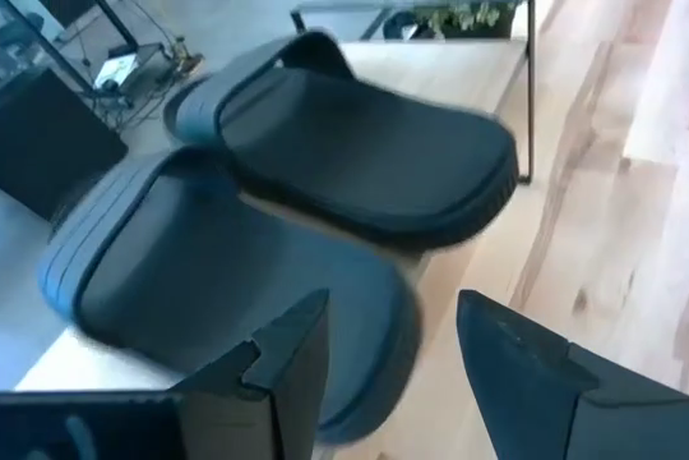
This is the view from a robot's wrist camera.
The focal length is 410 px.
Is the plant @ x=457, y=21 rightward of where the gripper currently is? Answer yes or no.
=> yes
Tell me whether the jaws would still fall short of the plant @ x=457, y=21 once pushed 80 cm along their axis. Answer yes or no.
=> no
